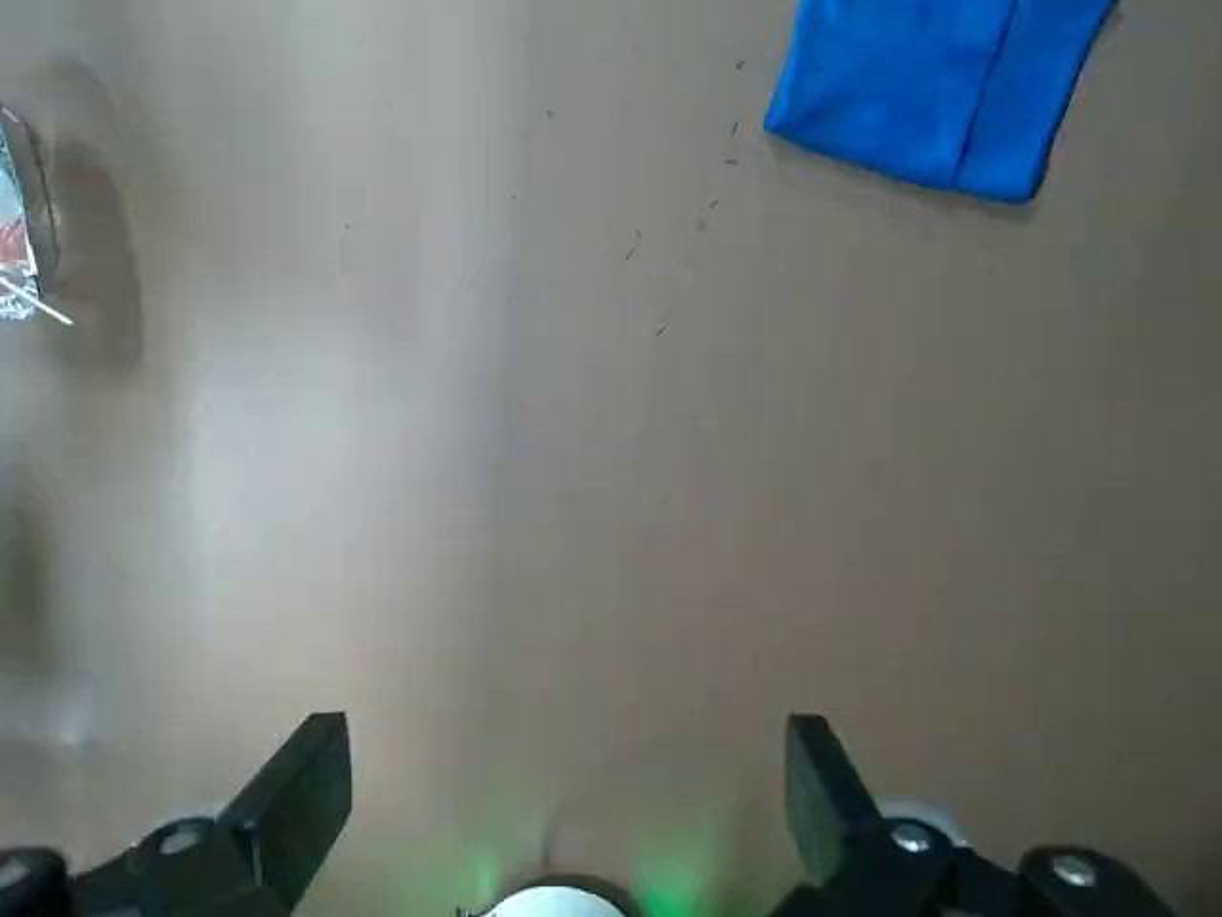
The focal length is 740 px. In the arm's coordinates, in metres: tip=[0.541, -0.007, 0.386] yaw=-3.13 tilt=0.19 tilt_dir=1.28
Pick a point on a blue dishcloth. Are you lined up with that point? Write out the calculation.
Blue dishcloth: at (940, 94)
Where the gripper would land: (633, 381)
Gap right in the image ~ 0.186 m
Gap up in the image ~ 0.178 m
Image right, in the arm's axes = (cos(yaw), sin(yaw)) = (cos(-3.13), sin(-3.13)) = (-1.000, -0.012)
Image up, in the arm's axes = (-sin(yaw), cos(yaw)) = (0.012, -1.000)
Move = gap right * image right + gap up * image up = 0.186 * (-1.000, -0.012) + 0.178 * (0.012, -1.000) = (-0.184, -0.180) m
Goal = tip + move = (0.541, -0.007) + (-0.184, -0.180) = (0.357, -0.187) m
Distance to move = sqrt((-0.184)**2 + (-0.180)**2) = 0.257 m
Lined up (within 0.02 m)? 0.257 >= 0.02, so no
